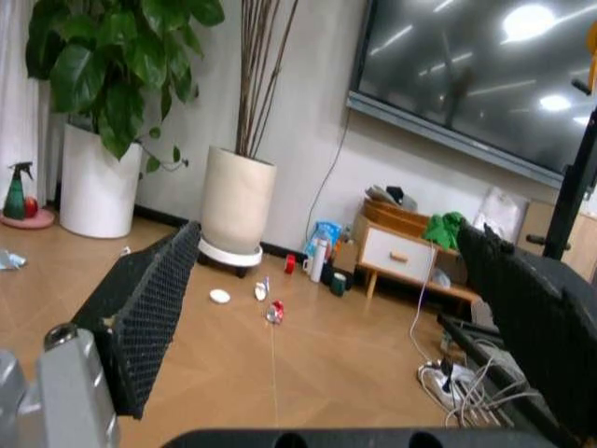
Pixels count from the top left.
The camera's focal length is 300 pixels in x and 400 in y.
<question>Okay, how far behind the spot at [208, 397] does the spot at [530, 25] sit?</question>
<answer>roughly 1.12m</answer>
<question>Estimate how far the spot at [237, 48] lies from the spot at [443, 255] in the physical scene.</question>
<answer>roughly 1.73m</answer>
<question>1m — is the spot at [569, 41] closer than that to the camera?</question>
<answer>no</answer>
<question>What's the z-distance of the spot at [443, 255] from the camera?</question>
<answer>roughly 2.08m</answer>
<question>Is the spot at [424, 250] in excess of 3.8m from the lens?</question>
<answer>no</answer>
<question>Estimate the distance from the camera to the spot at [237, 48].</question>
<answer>roughly 1.94m</answer>
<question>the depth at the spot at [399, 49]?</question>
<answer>roughly 1.94m</answer>
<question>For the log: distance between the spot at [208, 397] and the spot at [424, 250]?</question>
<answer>roughly 1.50m</answer>
